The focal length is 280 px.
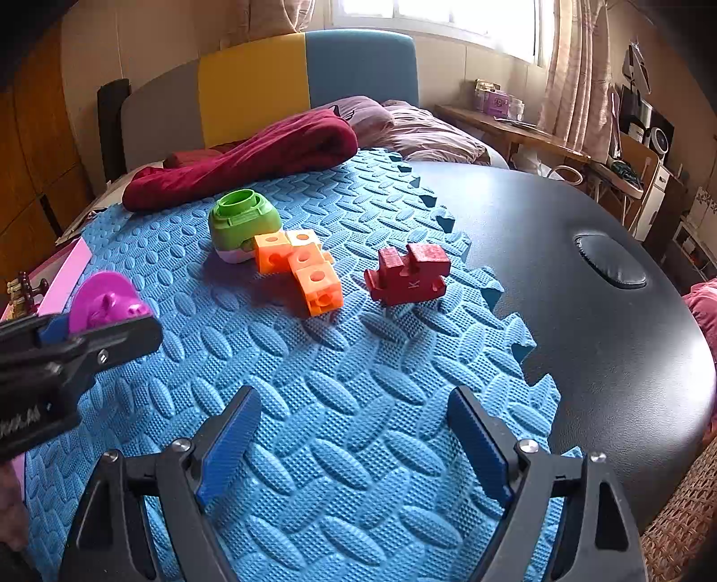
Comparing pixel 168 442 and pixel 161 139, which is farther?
pixel 161 139

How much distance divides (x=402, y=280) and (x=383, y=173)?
217mm

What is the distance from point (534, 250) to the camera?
0.209 metres

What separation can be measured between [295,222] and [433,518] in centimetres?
22.6

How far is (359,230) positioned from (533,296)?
142 millimetres

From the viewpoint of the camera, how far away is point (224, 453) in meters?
0.077

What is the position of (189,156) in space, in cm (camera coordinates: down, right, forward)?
(-36.4, -37.8, 48.1)

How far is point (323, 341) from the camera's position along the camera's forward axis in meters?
0.143

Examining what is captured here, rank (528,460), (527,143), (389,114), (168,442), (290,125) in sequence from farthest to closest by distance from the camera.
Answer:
(527,143), (389,114), (290,125), (168,442), (528,460)

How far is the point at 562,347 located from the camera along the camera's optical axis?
13.8 cm

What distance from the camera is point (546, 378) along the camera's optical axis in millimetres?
122

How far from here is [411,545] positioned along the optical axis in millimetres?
77

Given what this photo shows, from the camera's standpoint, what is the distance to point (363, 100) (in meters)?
0.564

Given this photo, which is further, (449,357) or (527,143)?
(527,143)

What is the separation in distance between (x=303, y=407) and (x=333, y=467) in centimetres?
3.2

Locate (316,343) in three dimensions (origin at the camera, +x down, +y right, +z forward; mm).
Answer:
(16, -19, 142)

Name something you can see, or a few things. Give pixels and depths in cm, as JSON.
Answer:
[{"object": "red wooden block", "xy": [408, 273], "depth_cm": 14.0}, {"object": "green toy", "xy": [244, 220], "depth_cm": 16.3}]

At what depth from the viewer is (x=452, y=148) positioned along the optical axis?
1.408 ft
